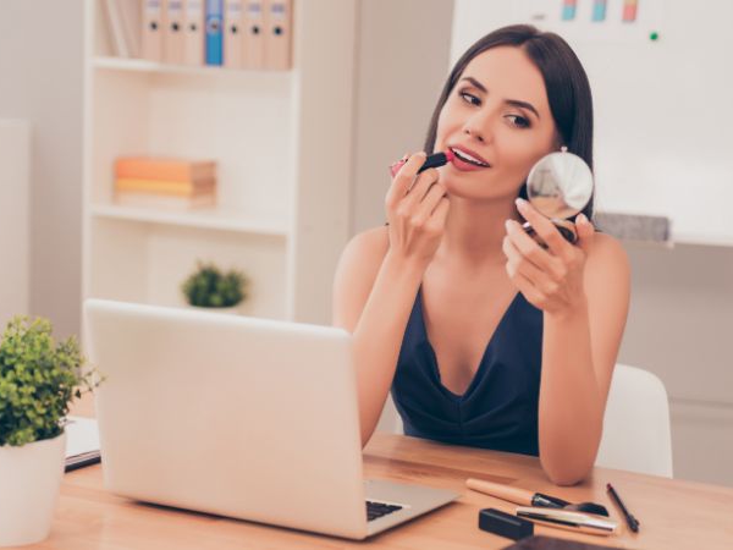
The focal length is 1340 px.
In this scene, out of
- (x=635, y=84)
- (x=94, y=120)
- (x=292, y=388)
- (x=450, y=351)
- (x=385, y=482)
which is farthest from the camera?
(x=94, y=120)

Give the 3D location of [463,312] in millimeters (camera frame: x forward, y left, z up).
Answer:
(1924, -138, -53)

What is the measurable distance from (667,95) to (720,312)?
677 mm

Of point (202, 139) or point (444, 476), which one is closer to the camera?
point (444, 476)

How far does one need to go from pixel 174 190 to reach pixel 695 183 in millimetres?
1421

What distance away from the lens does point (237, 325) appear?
4.28 feet

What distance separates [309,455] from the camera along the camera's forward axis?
1.31m

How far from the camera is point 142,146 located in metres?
3.87

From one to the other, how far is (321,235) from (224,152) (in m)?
0.44

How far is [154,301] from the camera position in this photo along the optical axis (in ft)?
13.0

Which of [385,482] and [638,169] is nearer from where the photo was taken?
[385,482]

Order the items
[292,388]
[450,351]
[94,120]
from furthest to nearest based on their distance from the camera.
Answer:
[94,120], [450,351], [292,388]

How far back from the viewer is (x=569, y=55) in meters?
1.84

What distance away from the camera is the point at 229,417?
1.33 meters

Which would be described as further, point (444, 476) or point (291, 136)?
point (291, 136)

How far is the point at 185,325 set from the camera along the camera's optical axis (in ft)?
4.34

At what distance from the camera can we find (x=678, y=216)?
308 cm

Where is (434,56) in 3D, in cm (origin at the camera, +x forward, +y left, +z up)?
(361, -18, 58)

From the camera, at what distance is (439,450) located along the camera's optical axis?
1.72 meters

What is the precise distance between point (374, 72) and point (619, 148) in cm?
82

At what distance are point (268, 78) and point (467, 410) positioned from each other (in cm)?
203

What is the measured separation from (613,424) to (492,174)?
41 centimetres

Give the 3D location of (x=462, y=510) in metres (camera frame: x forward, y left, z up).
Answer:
(1.45, -0.10, -0.25)
